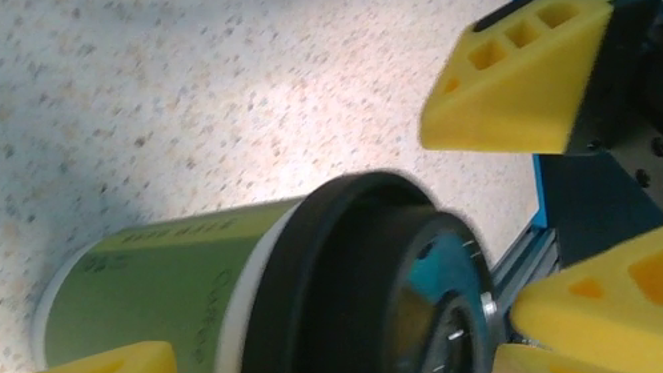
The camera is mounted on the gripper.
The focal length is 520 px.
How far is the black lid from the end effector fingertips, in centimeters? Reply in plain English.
Straight-line range from the fingertips to the black lid: 1.0 centimeters.
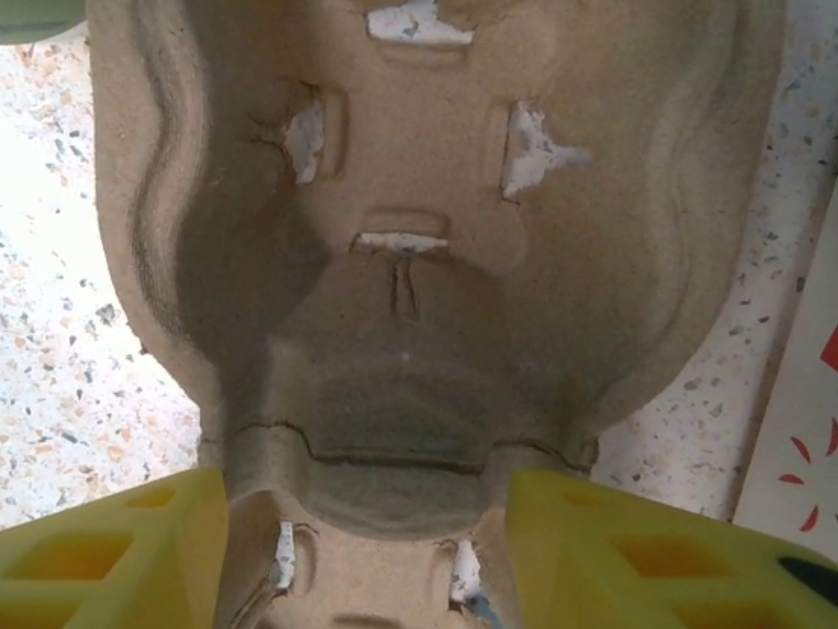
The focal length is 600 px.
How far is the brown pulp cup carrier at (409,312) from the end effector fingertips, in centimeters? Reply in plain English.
Straight-line range from the fingertips to the brown pulp cup carrier: 3.5 centimeters.
